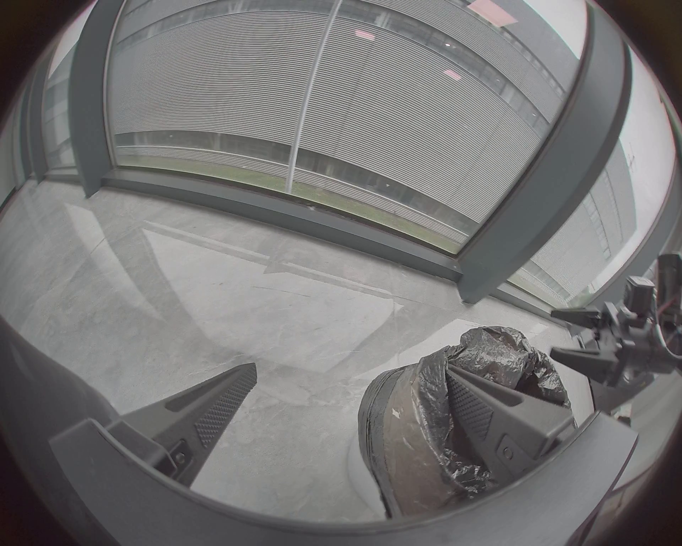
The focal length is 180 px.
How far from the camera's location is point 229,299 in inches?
12.23

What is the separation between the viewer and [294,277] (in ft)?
1.269

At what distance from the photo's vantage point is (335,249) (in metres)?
0.479

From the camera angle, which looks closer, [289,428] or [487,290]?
[289,428]

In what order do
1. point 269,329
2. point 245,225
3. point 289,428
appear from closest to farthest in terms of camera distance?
1. point 289,428
2. point 269,329
3. point 245,225

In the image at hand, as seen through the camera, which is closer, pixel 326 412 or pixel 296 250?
pixel 326 412

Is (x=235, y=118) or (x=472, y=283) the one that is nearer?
(x=235, y=118)

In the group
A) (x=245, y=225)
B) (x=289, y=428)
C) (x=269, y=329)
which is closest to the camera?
(x=289, y=428)

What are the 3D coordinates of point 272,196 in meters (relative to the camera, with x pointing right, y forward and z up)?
(-0.189, 0.467, 0.214)

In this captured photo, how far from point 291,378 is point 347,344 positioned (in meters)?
0.117

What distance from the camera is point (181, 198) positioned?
1.306ft

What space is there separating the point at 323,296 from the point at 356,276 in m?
0.110

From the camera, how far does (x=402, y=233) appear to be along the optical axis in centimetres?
53.8

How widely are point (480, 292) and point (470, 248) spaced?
12.9cm

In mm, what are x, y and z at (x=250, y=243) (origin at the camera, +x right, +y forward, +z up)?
(-214, 406, 71)

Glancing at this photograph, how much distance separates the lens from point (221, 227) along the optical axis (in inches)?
16.05

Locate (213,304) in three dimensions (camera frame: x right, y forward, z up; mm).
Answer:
(-234, 294, -56)

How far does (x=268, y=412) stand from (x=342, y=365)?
143 mm

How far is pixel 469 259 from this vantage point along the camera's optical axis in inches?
18.06

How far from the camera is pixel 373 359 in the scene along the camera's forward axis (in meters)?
0.328

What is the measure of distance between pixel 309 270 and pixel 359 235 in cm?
16.6

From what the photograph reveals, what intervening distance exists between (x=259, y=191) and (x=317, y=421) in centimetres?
53.8

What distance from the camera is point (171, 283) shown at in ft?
0.932
